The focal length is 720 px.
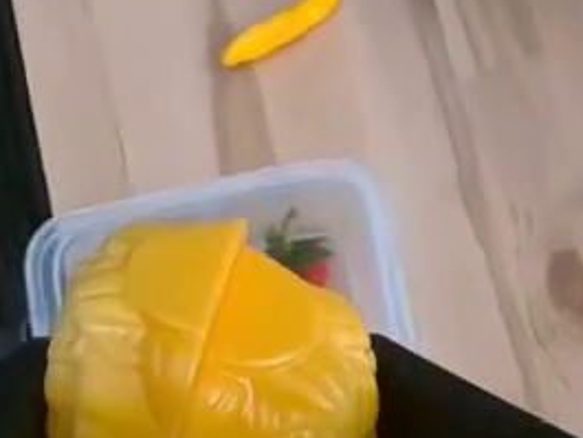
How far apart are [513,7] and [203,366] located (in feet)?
1.084

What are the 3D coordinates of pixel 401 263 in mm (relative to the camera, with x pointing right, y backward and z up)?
(51, -367, -22)

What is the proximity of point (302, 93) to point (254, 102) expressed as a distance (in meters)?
0.026

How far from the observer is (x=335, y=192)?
314 millimetres

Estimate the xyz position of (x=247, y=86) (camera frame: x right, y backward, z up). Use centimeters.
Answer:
(-2.5, -38.8, 7.0)

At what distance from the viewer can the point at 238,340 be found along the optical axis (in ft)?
0.280

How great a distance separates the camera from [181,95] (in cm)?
39.3

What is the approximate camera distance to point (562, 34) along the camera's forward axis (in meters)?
0.365

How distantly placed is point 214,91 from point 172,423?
1.064ft

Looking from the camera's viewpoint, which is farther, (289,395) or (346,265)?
(346,265)

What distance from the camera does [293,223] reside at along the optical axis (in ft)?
1.228

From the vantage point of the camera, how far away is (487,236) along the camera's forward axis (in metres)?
0.363

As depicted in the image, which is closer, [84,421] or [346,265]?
[84,421]

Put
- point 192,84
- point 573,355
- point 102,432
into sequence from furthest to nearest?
point 192,84 > point 573,355 > point 102,432

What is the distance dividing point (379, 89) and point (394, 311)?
12.2 cm

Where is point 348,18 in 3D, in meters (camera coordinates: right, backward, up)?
(0.027, -0.382, 0.102)

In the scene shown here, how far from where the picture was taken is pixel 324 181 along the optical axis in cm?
31.0

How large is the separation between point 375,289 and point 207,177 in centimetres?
10.4

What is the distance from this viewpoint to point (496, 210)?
0.363 metres

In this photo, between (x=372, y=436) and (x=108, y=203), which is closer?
(x=372, y=436)

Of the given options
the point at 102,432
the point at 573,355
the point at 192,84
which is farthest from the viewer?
the point at 192,84

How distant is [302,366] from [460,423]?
18 millimetres

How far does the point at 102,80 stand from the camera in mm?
402
